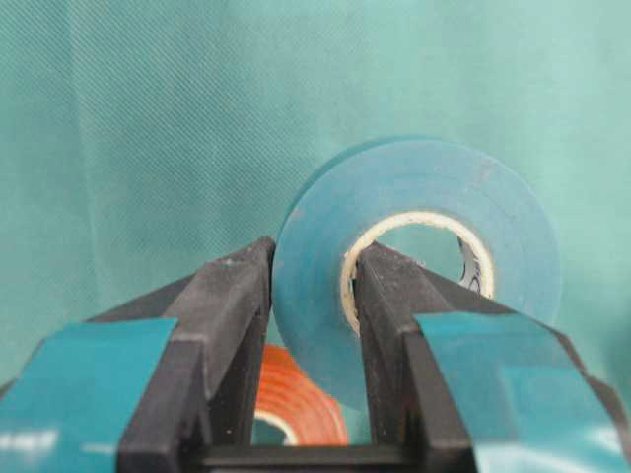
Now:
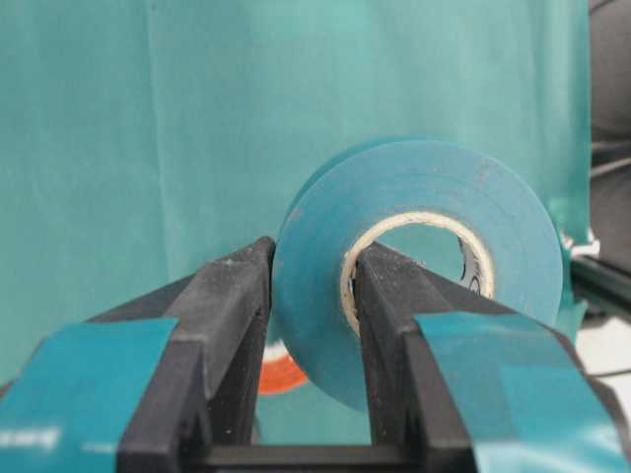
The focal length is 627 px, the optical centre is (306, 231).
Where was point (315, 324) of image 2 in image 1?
moved
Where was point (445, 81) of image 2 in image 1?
[525, 90]
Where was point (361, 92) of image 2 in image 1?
[400, 104]
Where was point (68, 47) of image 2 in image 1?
out of view
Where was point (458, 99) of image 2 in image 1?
[544, 116]
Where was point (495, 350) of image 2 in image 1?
on the gripper
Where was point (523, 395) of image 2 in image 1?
on the gripper
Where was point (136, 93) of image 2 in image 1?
[54, 101]
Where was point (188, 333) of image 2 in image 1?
on the gripper
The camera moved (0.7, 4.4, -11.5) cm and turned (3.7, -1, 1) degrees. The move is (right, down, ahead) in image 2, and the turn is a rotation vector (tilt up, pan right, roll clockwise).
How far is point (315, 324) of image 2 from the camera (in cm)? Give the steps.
Match in image 1: it moved, so can't triangulate
Depth ~ 13.7 cm
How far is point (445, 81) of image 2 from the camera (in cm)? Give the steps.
Match in image 1: (525, 90)
Lens distortion: small
Corrected for the turn = (525, 90) rotated by (-3.7, 1, -1) degrees = (532, 127)
Parallax in x = 532 - 445 = 87 px
Pixels from centre = 532 - 306 = 226 px
Depth = (focal length * move right - pixels from centre * move ahead) / parallax = (627 * 0.7 - 226 * (-11.5)) / 87 = (438.9 - (-2599)) / 87 = 3037.9 / 87 = 34.9 cm
